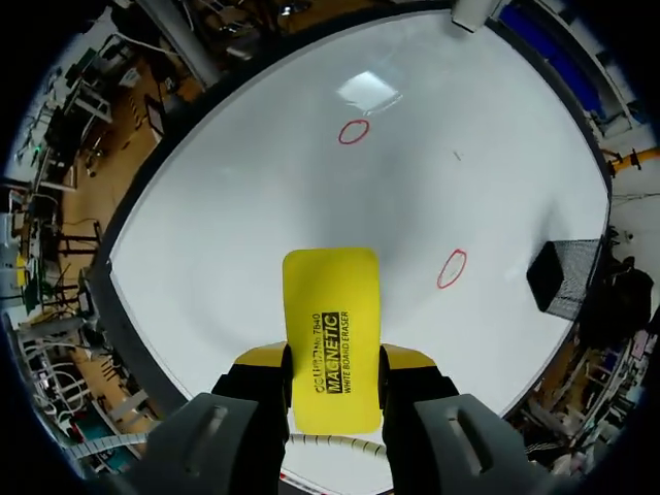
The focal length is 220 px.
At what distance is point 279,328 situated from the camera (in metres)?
0.193

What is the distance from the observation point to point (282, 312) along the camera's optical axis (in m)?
0.193

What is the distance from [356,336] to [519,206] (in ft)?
0.808

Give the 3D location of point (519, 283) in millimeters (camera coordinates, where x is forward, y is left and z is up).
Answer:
(185, -215, -36)

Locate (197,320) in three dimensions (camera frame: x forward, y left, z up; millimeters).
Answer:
(196, 151, -74)

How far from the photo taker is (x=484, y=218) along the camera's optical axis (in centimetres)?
18.7

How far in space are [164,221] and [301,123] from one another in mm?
193

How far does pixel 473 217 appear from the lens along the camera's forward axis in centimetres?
18.7

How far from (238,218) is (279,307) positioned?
9.4 cm

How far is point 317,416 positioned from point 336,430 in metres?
0.014

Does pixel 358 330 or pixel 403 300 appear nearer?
pixel 358 330

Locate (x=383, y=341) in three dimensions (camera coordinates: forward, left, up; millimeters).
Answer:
(190, -45, -84)

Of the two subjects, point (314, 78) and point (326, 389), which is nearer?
point (326, 389)

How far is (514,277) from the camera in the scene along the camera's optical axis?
185 millimetres

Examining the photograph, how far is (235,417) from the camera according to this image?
0.044 m

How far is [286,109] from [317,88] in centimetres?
4.4

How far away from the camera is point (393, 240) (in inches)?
7.47

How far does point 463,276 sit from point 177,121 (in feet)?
1.324

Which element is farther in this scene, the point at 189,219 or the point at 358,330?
the point at 189,219

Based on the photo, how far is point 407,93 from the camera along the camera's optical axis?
189mm

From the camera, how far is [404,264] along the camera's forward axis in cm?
18.9
